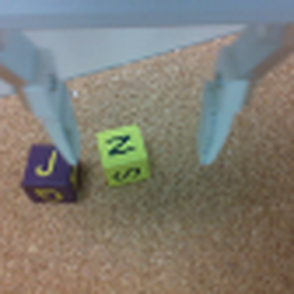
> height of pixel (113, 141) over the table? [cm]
3.4
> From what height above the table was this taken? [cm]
27.5
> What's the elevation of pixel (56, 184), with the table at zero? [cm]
3.4
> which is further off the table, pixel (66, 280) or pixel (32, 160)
pixel (32, 160)
